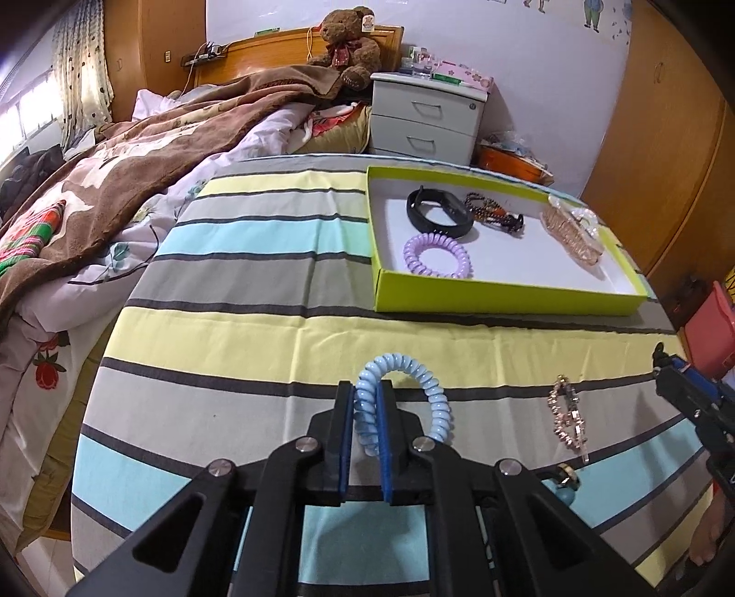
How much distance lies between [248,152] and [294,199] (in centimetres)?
35.7

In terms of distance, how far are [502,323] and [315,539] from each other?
171mm

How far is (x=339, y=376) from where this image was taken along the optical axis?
0.147 metres

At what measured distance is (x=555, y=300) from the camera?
16.7 cm

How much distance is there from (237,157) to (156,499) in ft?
1.860

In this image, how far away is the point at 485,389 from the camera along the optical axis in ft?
0.485

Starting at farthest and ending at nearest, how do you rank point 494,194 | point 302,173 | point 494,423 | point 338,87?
point 338,87 → point 302,173 → point 494,194 → point 494,423

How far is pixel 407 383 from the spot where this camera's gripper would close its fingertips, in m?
0.030

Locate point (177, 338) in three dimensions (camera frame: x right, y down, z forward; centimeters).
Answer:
(-11.9, 1.4, 15.3)

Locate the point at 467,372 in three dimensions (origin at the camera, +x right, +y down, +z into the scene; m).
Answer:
(0.061, 0.032, 0.154)

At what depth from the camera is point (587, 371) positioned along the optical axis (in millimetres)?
157

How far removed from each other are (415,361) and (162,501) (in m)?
0.156

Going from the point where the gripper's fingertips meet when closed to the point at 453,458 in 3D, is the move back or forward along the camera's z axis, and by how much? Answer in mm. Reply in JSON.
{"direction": "back", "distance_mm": 60}

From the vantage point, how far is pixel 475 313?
0.180 m

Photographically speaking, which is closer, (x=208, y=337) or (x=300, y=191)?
(x=208, y=337)

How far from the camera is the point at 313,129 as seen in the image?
72.2 cm

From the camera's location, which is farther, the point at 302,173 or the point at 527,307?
the point at 302,173

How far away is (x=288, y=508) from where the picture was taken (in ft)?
0.171

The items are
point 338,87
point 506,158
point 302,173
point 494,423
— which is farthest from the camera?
point 506,158

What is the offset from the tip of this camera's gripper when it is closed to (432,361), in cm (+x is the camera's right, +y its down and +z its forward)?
(3.9, -0.9, 2.6)

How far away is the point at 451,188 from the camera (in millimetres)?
253

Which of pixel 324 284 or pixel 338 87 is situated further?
pixel 338 87

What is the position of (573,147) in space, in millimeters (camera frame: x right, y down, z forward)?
(1015, -818, 895)

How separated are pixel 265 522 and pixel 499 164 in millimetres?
1298

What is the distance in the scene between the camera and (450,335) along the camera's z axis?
0.169 meters

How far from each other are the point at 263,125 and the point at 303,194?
48.6cm

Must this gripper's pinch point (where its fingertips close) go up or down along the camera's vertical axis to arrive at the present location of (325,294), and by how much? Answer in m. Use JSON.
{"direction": "up", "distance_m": 0.049}
